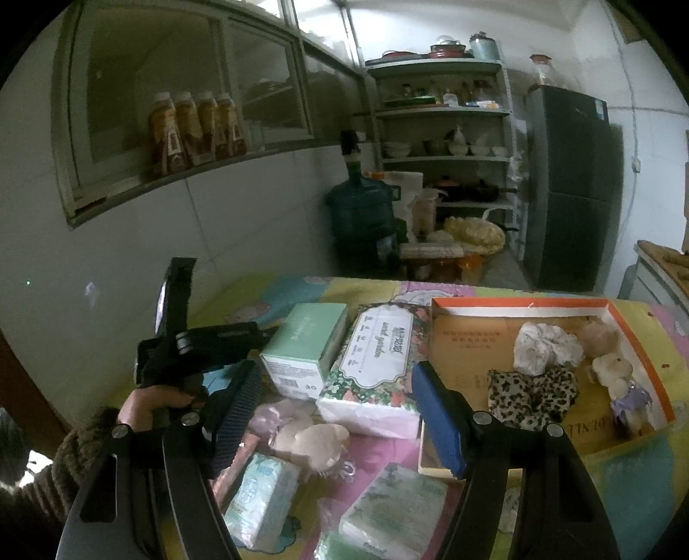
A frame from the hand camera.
(1) What's the distance from my viewpoint to the white scrunchie at pixel [545, 347] (cm)? Just the number.
Solution: 20.3
(2) Tell me the distance from the viewpoint to the larger green-patterned pack at pixel [396, 513]. Measure in cm. Just the number.
Solution: 11.5
(3) How distant is the white scrunchie at pixel [545, 347] from the small tissue pack at pixel [263, 496] (cm)? Just the number.
Solution: 28.1
(4) Range to the leopard scrunchie at pixel [532, 394] (cm)? Just the number.
Solution: 18.0
(5) Say how much deeper pixel [390, 278] sits than pixel [209, 133]. Measure in cm. Just the number.
Solution: 57.5
(6) Let me check the distance from the floral pack at pixel [379, 362] to the leopard scrunchie at pixel [532, 394]. Measure in cm. Just the number.
Solution: 15.0
